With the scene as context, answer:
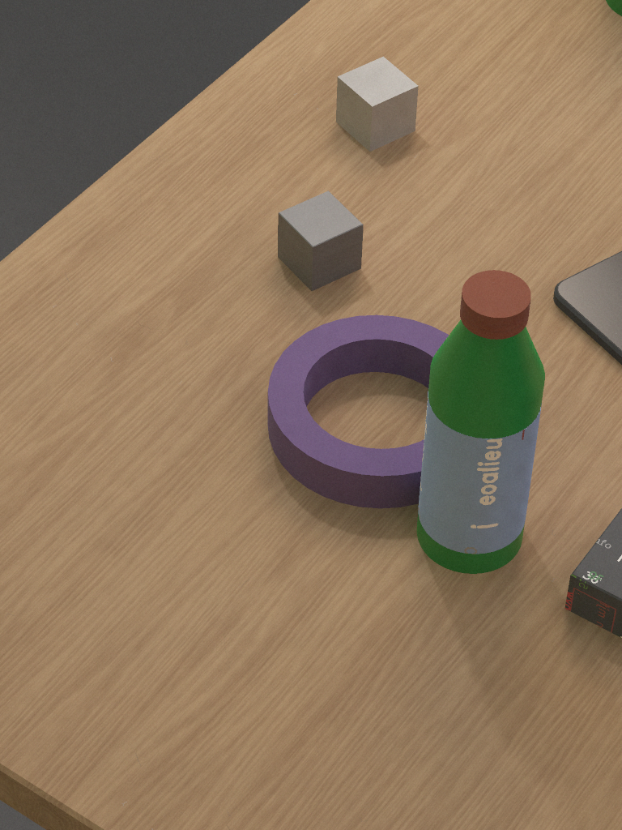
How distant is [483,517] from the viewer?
1.012 metres

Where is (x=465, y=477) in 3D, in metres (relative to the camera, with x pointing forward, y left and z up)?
(0.994, -0.070, -0.029)

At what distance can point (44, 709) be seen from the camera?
98.4cm

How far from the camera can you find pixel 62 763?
964 millimetres

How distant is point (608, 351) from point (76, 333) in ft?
0.919

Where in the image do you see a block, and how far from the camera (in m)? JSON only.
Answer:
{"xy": [377, 104], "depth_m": 1.233}

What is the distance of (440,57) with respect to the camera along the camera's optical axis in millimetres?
1317

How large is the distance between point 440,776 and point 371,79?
17.84 inches

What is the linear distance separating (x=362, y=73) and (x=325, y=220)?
12.9 cm

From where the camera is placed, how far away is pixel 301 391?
3.574 feet

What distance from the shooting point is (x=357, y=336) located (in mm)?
1117

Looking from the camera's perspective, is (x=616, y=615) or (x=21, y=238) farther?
(x=21, y=238)

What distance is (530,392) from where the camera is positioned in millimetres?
965

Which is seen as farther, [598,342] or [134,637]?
[598,342]

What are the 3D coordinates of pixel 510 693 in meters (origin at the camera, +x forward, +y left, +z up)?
(0.995, -0.091, -0.127)

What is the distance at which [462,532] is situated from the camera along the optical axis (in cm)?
102.2

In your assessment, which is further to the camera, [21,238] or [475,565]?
[21,238]

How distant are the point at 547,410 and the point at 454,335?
0.169 m
